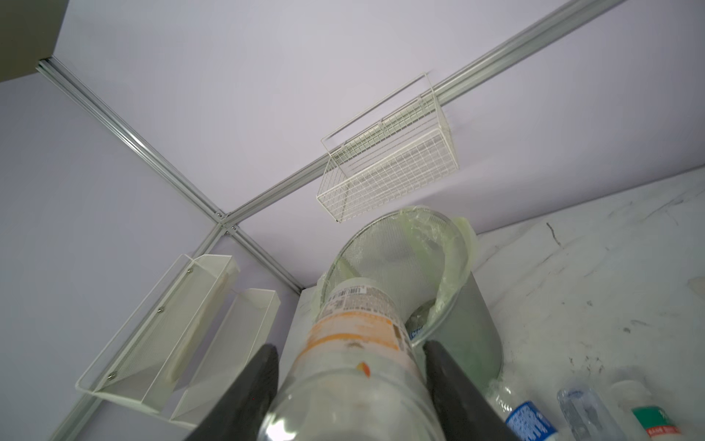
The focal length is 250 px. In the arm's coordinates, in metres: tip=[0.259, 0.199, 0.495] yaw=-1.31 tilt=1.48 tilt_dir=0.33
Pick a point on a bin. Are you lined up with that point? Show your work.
Bin: pixel (457, 317)
Going straight down, the gripper lands at: (345, 354)
Offset right in the picture ≈ 0.006 m
Offset up in the picture ≈ 0.150 m
Picture right, in the arm's axes = (cos(yaw), sin(yaw)) = (cos(-1.31), sin(-1.31)) = (0.258, -0.966)
Picture up, in the arm's axes = (-sin(yaw), cos(yaw)) = (0.966, 0.258)
Move = offset right × picture right + offset up × picture up = 0.006 × (0.258, -0.966) + 0.150 × (0.966, 0.258) = (0.146, 0.033) m
Goal = tip + move = (0.259, 0.199) + (0.146, 0.033) = (0.405, 0.232) m
Length of the move = √(0.146² + 0.033²) = 0.150 m
Lined up (within 0.02 m)? 0.150 ≥ 0.02, so no
